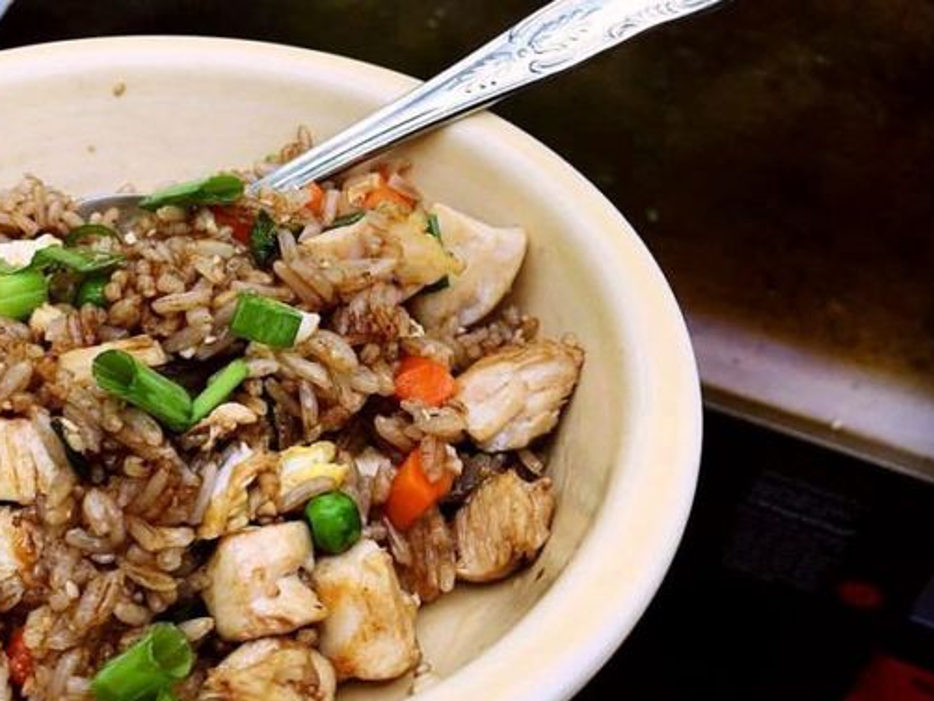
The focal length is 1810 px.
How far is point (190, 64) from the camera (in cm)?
31.9
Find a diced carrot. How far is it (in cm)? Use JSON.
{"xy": [413, 491], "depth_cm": 27.6}
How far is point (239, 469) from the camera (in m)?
0.267
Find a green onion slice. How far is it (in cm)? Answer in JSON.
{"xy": [196, 192], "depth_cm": 29.6}
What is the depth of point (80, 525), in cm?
26.7
